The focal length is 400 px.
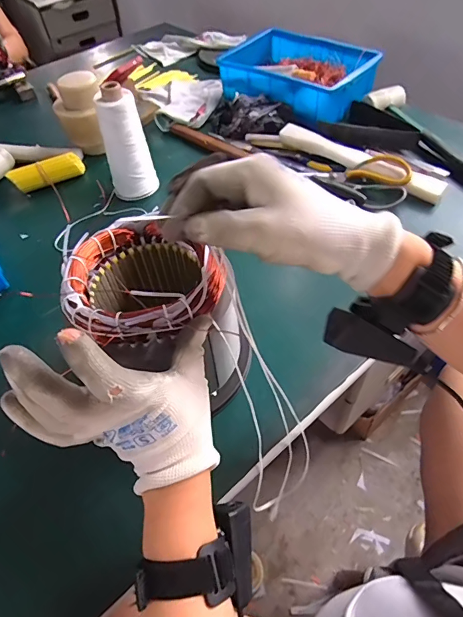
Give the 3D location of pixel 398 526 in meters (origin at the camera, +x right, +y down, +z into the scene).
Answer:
(0.434, 0.567, 1.045)

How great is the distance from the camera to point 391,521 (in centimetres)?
105.1

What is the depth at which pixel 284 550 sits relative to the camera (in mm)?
1015

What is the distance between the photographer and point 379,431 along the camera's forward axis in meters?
1.19

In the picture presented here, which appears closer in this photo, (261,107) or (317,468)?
(261,107)

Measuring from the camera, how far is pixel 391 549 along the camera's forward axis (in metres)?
1.02

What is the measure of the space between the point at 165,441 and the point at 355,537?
0.98m

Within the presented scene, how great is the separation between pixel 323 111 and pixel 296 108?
69 mm

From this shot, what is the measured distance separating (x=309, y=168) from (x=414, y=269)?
49.9cm

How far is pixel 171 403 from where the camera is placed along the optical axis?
270 mm

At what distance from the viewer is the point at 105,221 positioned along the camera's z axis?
678mm

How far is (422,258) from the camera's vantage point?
0.878 ft

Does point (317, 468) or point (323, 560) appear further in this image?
point (317, 468)

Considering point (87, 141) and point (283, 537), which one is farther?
point (283, 537)

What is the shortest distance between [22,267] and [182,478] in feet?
1.49

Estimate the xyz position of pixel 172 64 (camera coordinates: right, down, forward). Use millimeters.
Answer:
(-156, -651, 1069)

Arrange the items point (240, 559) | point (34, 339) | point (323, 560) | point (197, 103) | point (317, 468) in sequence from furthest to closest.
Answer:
point (317, 468) → point (323, 560) → point (197, 103) → point (34, 339) → point (240, 559)

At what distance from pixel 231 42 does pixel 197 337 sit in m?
1.09

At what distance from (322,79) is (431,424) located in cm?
69.7

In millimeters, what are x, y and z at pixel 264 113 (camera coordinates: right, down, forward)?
(65, -381, 783)

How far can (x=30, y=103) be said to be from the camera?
101.5 cm

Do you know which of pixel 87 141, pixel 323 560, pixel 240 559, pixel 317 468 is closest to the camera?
pixel 240 559

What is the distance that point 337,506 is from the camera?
107.4 centimetres
